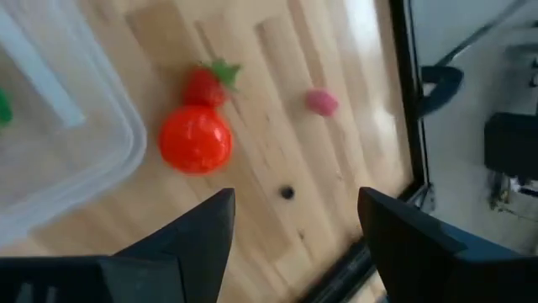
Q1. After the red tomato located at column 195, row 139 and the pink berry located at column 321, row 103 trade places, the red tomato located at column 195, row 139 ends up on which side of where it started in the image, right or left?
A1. right

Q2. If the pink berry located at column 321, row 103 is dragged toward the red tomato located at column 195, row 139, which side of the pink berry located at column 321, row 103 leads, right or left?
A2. left

